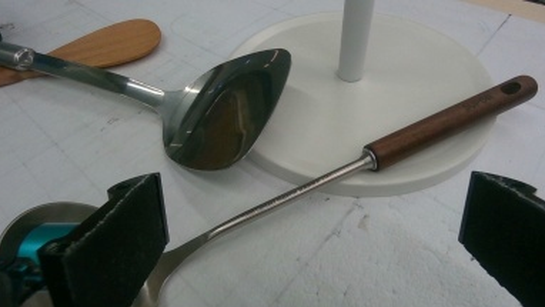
what is distance of the dark wooden handle seen at [514, 92] to the camera
Spell it out.
Nineteen centimetres.

